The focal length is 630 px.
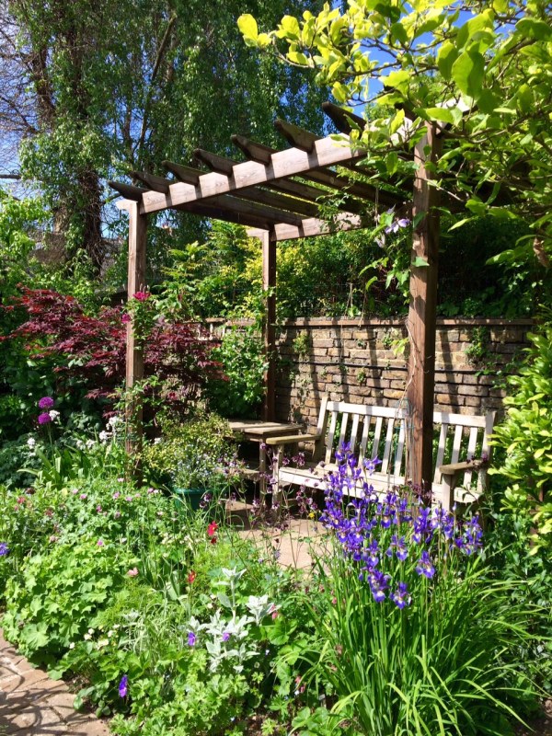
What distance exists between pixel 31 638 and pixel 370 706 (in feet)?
5.57

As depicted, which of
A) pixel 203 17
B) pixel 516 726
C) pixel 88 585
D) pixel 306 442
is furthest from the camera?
pixel 203 17

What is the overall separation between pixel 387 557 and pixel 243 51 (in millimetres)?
11458

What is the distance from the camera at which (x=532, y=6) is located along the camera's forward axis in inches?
79.8

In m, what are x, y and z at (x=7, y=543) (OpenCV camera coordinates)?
(-1.63, 1.06, 3.80)

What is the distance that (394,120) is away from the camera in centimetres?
267

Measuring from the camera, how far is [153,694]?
2.42 m

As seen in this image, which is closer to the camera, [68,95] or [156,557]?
[156,557]

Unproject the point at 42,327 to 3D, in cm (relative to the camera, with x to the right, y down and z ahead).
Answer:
(-227, -39, 610)

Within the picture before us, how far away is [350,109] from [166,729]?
2.81 m

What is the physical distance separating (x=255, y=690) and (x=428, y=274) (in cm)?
238

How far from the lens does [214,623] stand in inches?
101

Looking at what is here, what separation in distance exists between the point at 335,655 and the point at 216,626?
1.73 feet

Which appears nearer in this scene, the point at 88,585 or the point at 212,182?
the point at 88,585

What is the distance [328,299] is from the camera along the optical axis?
673 centimetres

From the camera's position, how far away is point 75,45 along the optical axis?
40.2 ft

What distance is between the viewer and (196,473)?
512 cm

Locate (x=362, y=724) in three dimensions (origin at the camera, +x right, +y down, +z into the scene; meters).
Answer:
(0.30, 1.23, 2.16)

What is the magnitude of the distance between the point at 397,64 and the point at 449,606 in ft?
7.24

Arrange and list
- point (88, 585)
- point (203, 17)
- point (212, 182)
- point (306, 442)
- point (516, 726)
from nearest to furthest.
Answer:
point (516, 726), point (88, 585), point (212, 182), point (306, 442), point (203, 17)

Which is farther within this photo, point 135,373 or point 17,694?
point 135,373

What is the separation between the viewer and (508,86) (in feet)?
8.82

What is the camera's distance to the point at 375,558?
215 centimetres
